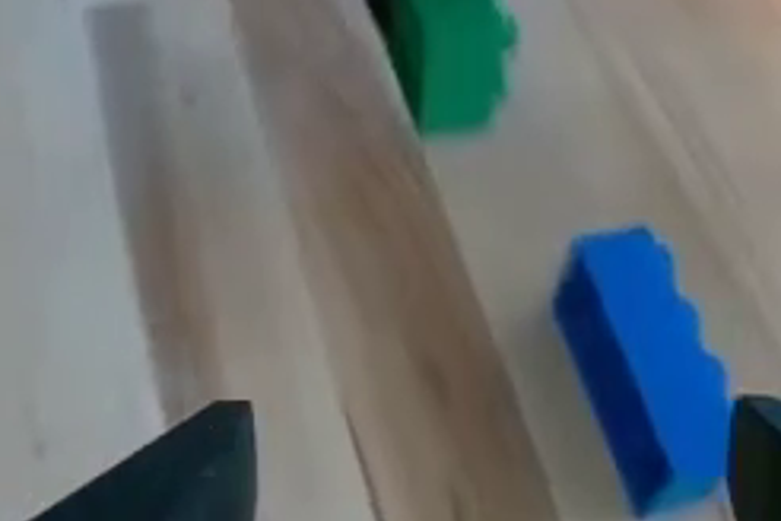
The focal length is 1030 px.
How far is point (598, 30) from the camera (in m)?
0.33
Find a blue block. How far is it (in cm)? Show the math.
Location: (652, 373)
Endpoints: (595, 236), (701, 498)
Size in pixels = sqrt((701 - 595)^2 + (498 - 236)^2) = 283 px
Actual size ≈ 6.7 cm
Depth = focal length * actual size / size in pixels = 1030 * 6.7 / 283 = 24.4 cm
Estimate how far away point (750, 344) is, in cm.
27.8
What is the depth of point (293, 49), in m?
0.32
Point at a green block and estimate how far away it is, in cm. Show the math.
Location: (446, 27)
Endpoints: (392, 14), (506, 14)
Size in pixels = 506 - 392 = 114 px
Actual size ≈ 2.9 cm
Depth = focal length * actual size / size in pixels = 1030 * 2.9 / 114 = 26.2 cm
